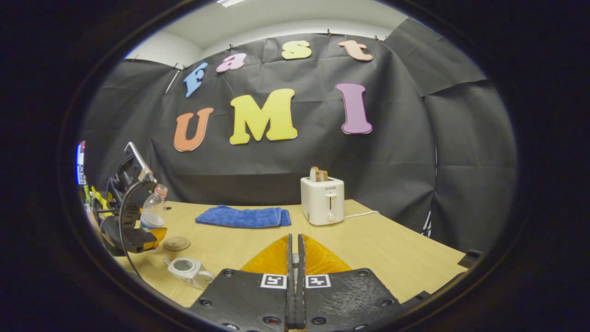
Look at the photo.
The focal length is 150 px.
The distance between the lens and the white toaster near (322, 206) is 0.486 m.
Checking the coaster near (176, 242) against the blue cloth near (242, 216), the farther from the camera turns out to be the blue cloth.
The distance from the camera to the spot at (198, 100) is 0.726 m.
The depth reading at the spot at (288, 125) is 0.709 m.
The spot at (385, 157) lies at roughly 0.659 m from the camera.
